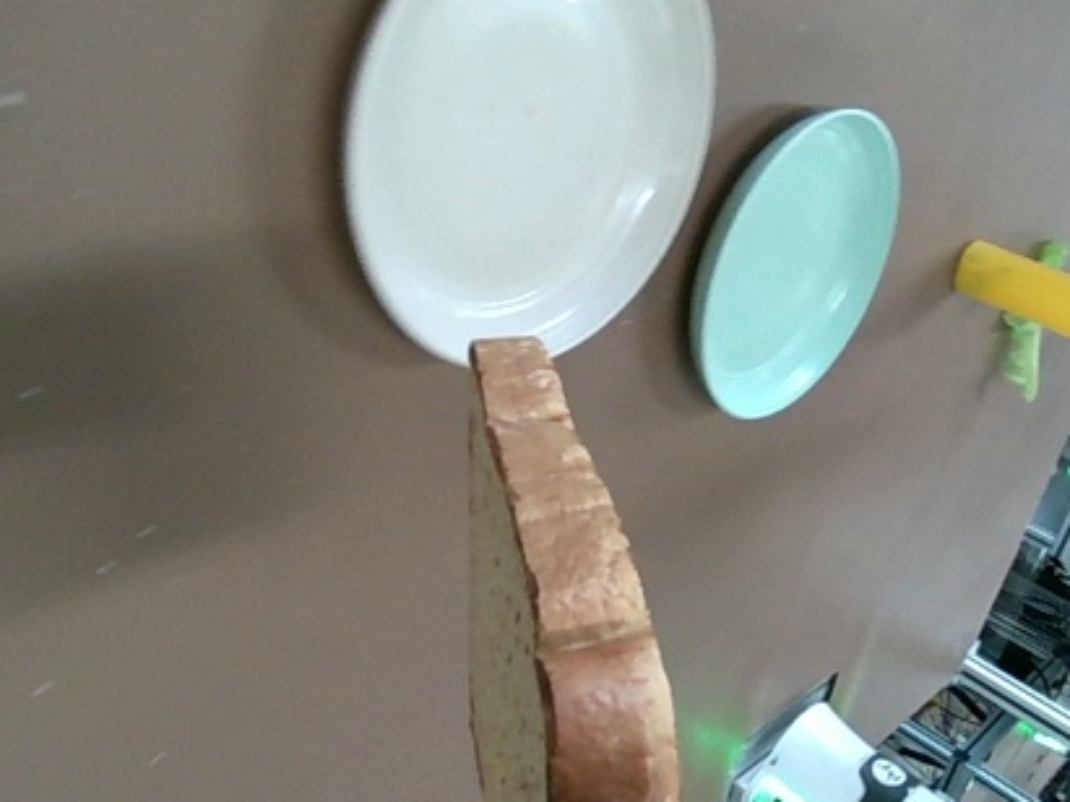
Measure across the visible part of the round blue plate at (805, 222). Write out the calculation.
Actual size: about 19.9 cm
Edge pixels: (727, 410), (860, 110)
Size in the image = sqrt((860 - 727)^2 + (410 - 110)^2) = 328 px
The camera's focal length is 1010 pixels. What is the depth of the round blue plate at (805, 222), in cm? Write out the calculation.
Depth = focal length * actual size / size in the image = 1010 * 19.9 / 328 = 61.3 cm
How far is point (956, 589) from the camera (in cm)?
146.7
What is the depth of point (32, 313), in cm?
32.1
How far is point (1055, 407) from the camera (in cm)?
142.6
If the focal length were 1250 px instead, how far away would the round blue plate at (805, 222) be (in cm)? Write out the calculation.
Depth = focal length * actual size / size in the image = 1250 * 19.9 / 328 = 75.8 cm
